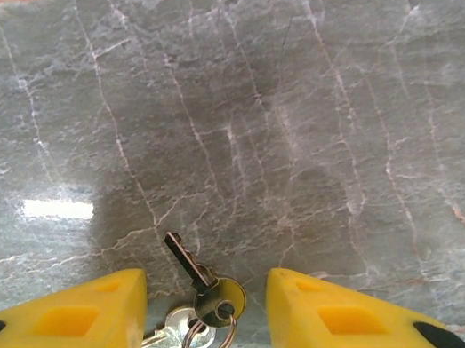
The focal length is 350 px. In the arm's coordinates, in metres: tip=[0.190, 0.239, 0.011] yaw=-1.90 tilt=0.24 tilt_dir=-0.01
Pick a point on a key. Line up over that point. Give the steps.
Key: at (202, 277)
Spot straight below the gripper: (208, 284)
Error right in the image: about -0.001 m
Error up in the image: about 0.004 m
Image right, in the arm's axes = (cos(yaw), sin(yaw)) = (cos(-1.90), sin(-1.90)) = (-0.323, -0.946)
Image up, in the arm's axes = (-sin(yaw), cos(yaw)) = (0.946, -0.323)
Move = error right * image right + error up * image up = -0.001 * (-0.323, -0.946) + 0.004 * (0.946, -0.323) = (0.004, 0.000) m
Target = tip + move = (0.190, 0.239) + (0.004, 0.000) = (0.194, 0.239) m
Length of the move = sqrt(0.004^2 + 0.000^2) = 0.004 m
Lined up already (within 0.02 m)? 0.004 < 0.02, so yes
